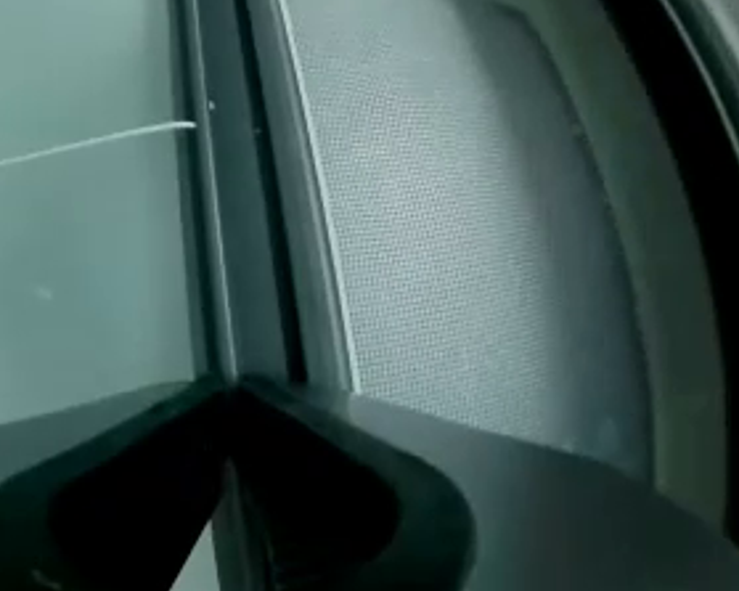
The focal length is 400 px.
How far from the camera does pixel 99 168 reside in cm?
15.9

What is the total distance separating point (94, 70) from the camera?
16.0 centimetres

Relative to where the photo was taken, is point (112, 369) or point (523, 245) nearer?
point (112, 369)

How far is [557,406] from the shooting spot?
8.38 inches

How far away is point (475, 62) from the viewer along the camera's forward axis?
21.8 cm

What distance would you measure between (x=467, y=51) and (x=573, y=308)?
0.15m

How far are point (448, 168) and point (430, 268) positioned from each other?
0.05 m

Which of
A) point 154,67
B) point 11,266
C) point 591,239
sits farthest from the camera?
point 591,239

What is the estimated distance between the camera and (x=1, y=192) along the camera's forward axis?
0.14 m

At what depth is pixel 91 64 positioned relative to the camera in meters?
0.16

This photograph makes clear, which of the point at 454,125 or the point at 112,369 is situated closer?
the point at 112,369

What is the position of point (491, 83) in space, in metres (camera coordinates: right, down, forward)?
(0.077, -0.116, 0.218)

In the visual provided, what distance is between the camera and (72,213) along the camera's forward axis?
0.15 metres

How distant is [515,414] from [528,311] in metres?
0.05

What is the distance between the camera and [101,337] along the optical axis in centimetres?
15.5

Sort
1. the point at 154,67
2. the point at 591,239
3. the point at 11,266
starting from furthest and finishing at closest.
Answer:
1. the point at 591,239
2. the point at 154,67
3. the point at 11,266

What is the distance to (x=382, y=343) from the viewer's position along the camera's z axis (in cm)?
18.7

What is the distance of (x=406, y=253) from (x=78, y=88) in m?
0.20

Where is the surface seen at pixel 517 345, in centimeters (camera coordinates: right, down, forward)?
(7.1, 2.5, 20.5)

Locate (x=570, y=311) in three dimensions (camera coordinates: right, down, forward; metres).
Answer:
(0.102, 0.011, 0.213)

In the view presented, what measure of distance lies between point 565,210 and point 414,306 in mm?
100

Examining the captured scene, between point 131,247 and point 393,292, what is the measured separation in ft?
0.40
